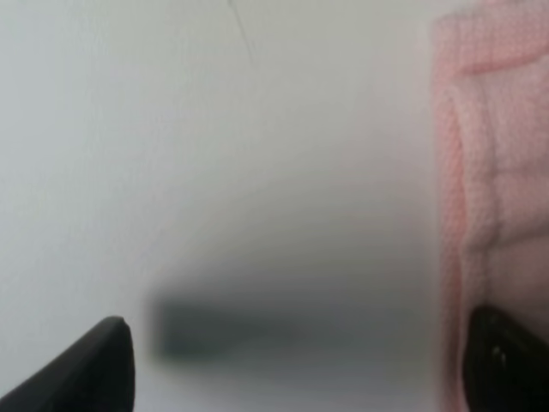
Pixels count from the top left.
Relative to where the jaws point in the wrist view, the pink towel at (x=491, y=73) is 6.0 cm up.
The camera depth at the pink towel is 10.6 cm.
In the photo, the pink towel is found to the right of the gripper.
